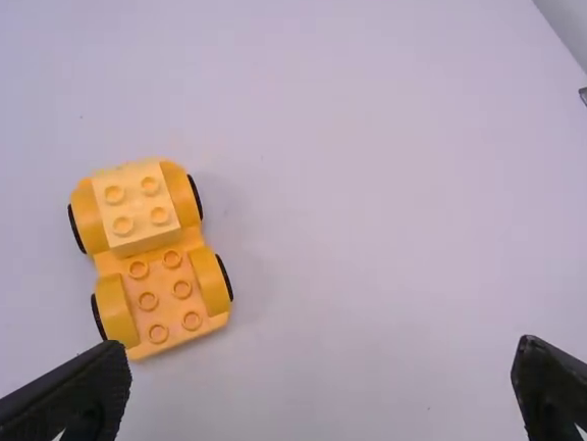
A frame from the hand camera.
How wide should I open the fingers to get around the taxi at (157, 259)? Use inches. I'd put it at 2.0 inches.
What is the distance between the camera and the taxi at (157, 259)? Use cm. Maybe 19.4 centimeters.
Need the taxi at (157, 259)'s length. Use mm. It comes to about 89 millimeters.
